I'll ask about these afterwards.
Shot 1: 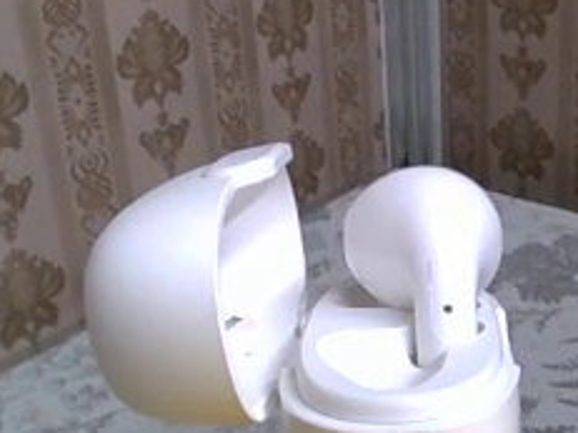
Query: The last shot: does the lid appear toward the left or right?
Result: left
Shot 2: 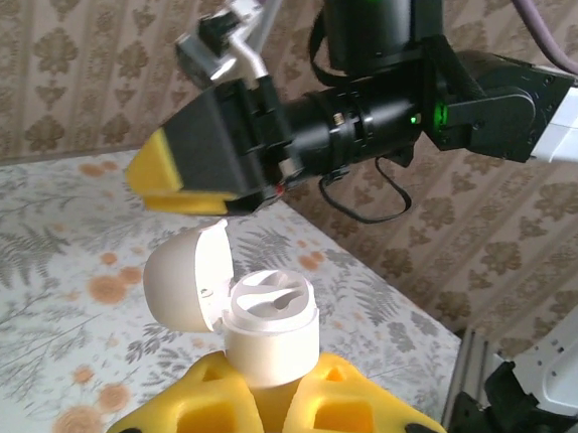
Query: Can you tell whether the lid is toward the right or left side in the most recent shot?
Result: left
